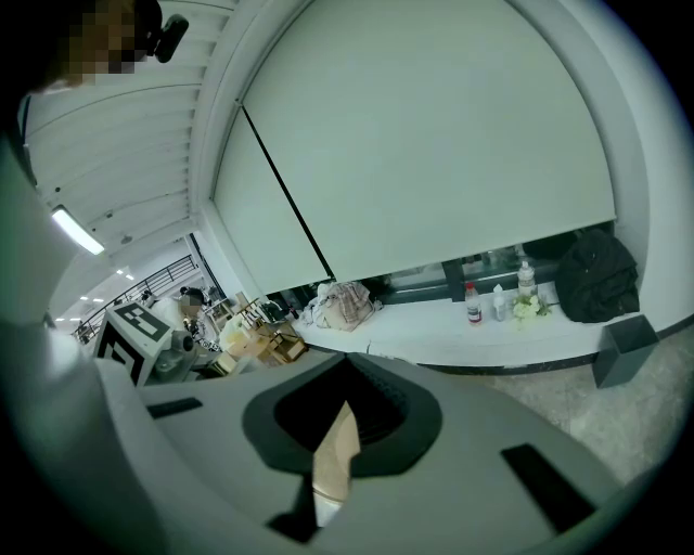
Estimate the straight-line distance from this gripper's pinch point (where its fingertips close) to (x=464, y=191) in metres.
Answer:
0.79

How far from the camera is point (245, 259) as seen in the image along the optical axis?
2247 mm

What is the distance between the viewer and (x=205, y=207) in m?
2.01

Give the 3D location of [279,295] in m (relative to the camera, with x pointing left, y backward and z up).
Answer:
(0.946, -2.188, -0.281)

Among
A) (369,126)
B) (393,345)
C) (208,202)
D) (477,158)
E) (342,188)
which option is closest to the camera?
(477,158)

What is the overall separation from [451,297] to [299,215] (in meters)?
1.18

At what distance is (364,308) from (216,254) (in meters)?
2.83

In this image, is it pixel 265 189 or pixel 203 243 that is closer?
pixel 265 189

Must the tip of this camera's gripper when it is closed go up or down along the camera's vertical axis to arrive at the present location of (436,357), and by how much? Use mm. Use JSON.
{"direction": "down", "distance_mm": 422}

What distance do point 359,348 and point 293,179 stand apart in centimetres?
129.3

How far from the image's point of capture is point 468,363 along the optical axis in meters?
0.71

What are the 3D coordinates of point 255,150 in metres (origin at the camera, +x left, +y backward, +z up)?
(0.785, -1.096, 1.076)

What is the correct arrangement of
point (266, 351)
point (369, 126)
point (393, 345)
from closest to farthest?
point (369, 126) < point (393, 345) < point (266, 351)

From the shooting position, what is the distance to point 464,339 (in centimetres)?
66.2

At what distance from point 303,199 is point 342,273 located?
60.5 centimetres

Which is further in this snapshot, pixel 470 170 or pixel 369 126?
pixel 369 126

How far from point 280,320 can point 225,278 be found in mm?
2184

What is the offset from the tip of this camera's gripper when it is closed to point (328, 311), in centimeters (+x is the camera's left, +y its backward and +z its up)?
(12.8, -104.6, -20.7)

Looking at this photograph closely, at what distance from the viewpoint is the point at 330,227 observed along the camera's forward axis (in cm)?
106.5

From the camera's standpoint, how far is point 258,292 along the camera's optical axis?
2.43 m

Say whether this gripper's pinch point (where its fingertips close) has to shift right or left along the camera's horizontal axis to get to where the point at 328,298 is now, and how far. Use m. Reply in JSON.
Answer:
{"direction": "left", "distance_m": 0.133}

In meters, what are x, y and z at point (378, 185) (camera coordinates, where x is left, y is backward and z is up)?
(-0.162, -0.761, 0.452)

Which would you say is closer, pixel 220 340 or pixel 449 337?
pixel 449 337

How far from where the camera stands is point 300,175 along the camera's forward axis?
3.236 ft

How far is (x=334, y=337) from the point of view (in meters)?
1.25

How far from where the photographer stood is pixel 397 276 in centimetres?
134.2

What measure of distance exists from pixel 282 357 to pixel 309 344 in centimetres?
33.1
